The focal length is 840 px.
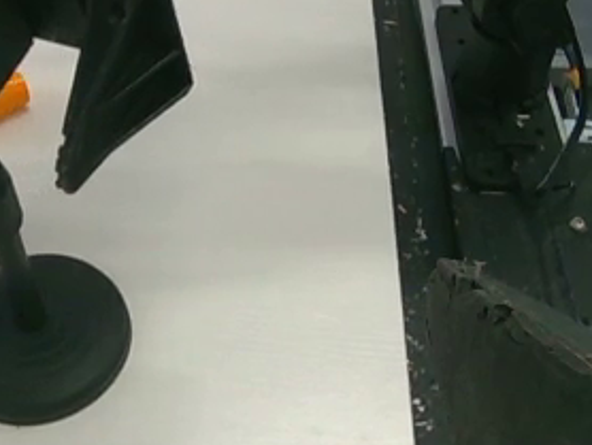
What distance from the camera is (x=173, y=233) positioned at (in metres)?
0.54

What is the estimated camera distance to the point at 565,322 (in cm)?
11.3

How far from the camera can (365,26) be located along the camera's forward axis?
69.3cm

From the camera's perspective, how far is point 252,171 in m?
0.58

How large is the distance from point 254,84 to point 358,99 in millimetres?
80

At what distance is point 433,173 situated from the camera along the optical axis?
0.59 m

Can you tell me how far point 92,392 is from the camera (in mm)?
457

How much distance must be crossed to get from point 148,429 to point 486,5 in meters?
0.32

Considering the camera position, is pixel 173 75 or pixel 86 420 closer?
pixel 173 75

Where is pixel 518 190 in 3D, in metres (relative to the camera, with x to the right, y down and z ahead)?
(0.146, -0.022, 0.572)

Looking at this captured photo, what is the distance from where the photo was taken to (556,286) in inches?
20.79

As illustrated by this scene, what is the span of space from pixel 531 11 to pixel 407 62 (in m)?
0.16

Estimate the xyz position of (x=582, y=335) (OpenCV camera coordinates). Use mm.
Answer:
(35, 14, 109)

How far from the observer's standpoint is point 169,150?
58.9cm

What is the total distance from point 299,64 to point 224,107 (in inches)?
3.00

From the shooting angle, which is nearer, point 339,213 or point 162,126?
point 339,213

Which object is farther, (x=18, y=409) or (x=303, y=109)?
(x=303, y=109)

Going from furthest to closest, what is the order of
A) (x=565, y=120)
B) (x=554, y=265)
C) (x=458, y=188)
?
(x=565, y=120)
(x=458, y=188)
(x=554, y=265)

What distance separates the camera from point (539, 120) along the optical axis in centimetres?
60.8

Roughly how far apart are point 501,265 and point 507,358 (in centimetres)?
43.2

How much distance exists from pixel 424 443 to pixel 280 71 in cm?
31.1

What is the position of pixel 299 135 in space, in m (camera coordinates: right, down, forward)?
(0.001, -0.064, 0.606)

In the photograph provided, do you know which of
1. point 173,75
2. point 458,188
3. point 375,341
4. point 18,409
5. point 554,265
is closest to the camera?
point 173,75
